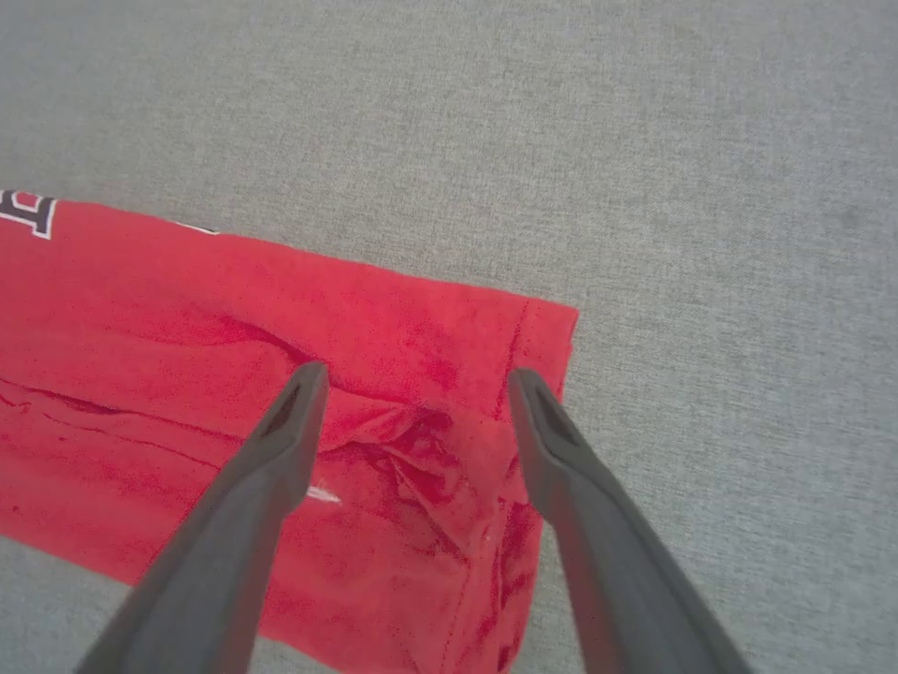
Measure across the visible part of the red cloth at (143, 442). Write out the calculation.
True span ≈ 13.6 cm
Endpoints: (109, 576), (199, 230)
Apparent span = √((199 - 109)² + (576 - 230)²) = 358 px
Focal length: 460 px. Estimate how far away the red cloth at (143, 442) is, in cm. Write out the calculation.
Depth = focal length · true span / apparent span = 460 · 13.6 / 358 = 17.5 cm
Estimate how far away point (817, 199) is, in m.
0.17
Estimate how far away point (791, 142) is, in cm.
17.5
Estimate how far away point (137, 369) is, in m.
0.18
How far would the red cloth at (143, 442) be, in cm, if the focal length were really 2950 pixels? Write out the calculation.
Depth = focal length · true span / apparent span = 2950 · 13.6 / 358 = 112.1 cm
